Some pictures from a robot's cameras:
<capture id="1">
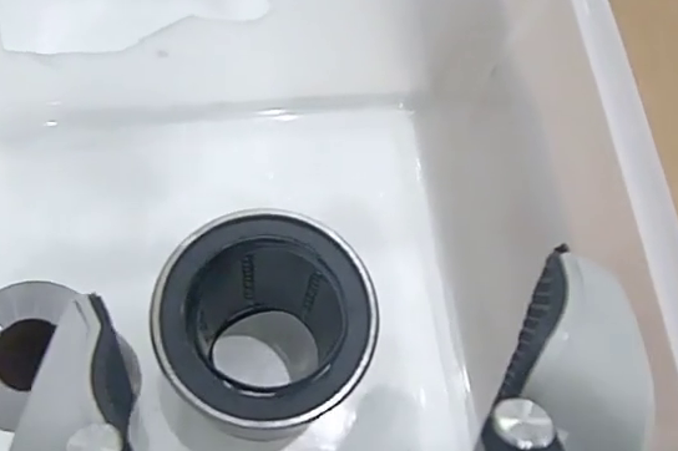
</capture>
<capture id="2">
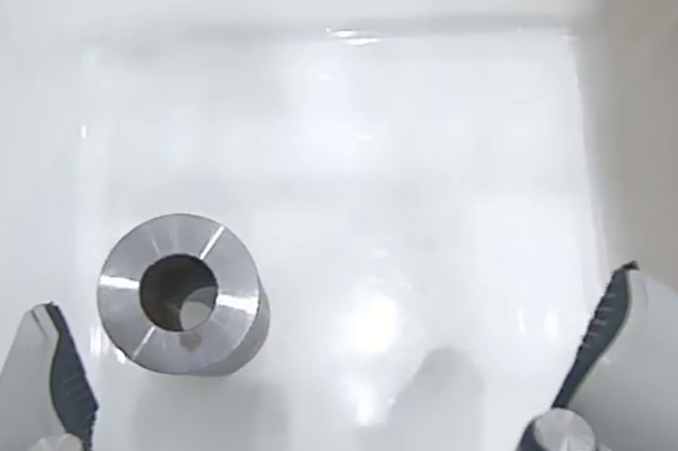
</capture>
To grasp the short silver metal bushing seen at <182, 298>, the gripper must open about 3.9 centimetres.
